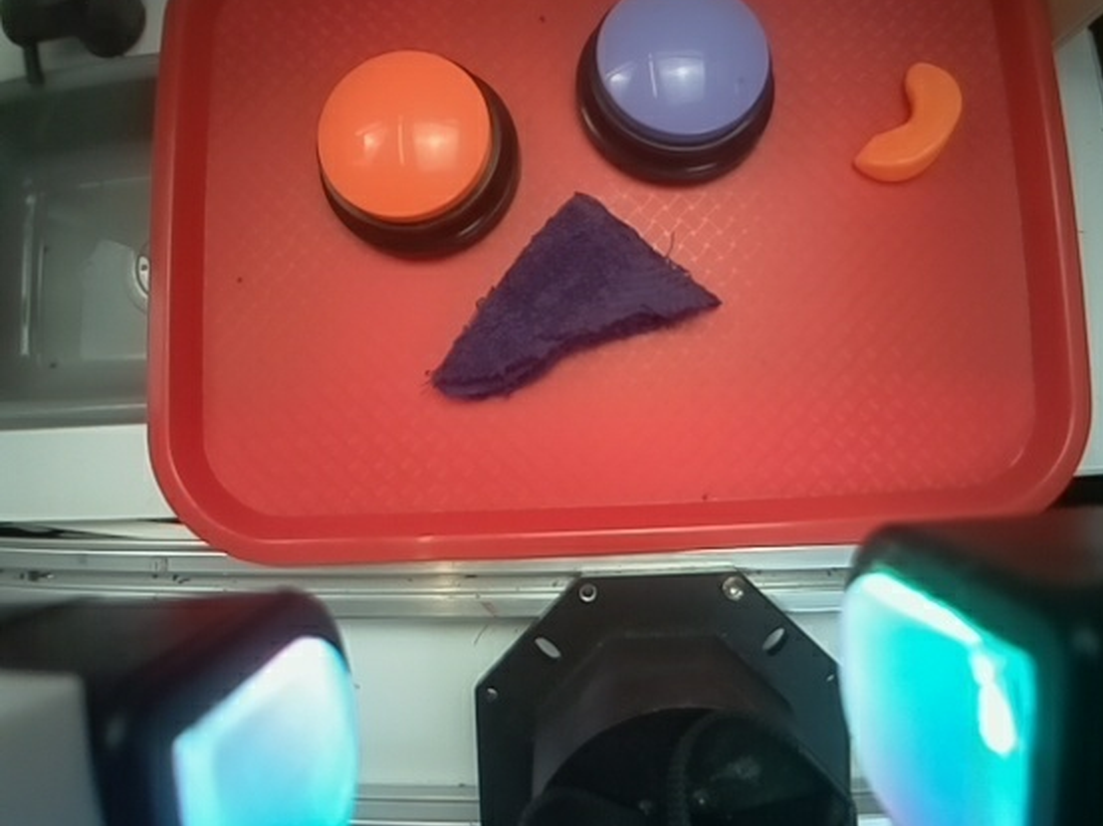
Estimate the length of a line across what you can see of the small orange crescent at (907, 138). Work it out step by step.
Real size ≈ 5.8 cm
Edge pixels: (882, 181), (948, 72)
Apparent size = √((948 - 882)² + (181 - 72)²) = 127 px
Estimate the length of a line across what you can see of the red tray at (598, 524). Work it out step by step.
Real size ≈ 40.7 cm
Edge pixels: (152, 236), (1074, 236)
Apparent size = 1074 - 152 = 922 px
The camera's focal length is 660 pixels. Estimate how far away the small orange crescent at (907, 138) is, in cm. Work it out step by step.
Distance = focal length × real size / apparent size = 660 × 5.8 / 127 = 30.1 cm
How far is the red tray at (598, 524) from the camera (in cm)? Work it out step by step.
Distance = focal length × real size / apparent size = 660 × 40.7 / 922 = 29.1 cm
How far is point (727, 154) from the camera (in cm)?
28.0
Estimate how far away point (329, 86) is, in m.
0.289
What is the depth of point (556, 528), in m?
0.272
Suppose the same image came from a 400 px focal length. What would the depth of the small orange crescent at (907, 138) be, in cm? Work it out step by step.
Distance = focal length × real size / apparent size = 400 × 5.8 / 127 = 18.3 cm
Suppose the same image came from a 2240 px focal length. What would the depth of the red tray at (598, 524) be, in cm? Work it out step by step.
Distance = focal length × real size / apparent size = 2240 × 40.7 / 922 = 98.9 cm
